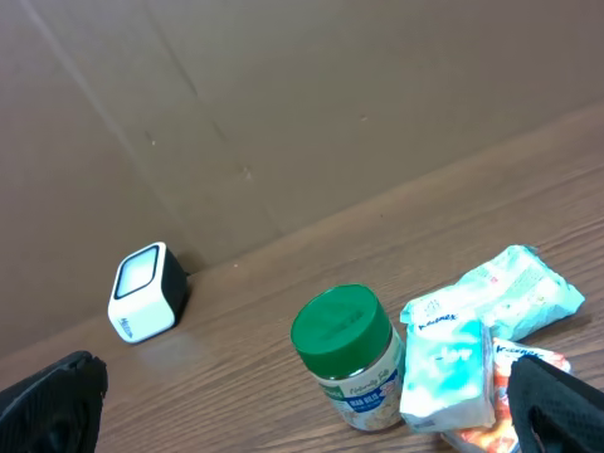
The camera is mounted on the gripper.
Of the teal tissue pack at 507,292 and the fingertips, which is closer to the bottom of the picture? The fingertips
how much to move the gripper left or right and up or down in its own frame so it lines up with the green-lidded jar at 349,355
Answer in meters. 0.02 m right; 0.11 m down
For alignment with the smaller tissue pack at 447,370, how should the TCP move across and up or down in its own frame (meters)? 0.08 m right; 0.11 m down
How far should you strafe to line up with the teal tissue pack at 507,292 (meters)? 0.14 m right
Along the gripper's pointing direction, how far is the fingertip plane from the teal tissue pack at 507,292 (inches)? Around 7 in
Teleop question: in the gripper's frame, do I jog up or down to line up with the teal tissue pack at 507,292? Down
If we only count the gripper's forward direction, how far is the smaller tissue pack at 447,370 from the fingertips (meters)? Around 0.11 m
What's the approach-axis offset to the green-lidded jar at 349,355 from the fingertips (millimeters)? Around 124 mm
